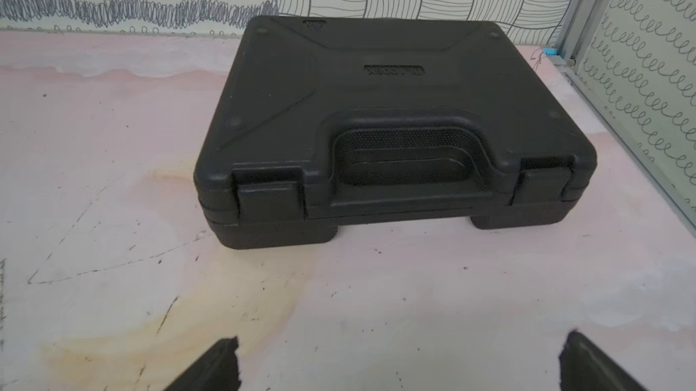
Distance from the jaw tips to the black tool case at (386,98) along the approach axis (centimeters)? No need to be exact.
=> around 15 centimeters
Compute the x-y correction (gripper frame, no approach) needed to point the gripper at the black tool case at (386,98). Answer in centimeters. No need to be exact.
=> 1 centimeter to the left, 2 centimeters up
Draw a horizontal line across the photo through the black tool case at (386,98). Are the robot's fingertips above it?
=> nope
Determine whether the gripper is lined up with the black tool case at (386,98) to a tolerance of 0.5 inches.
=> nope
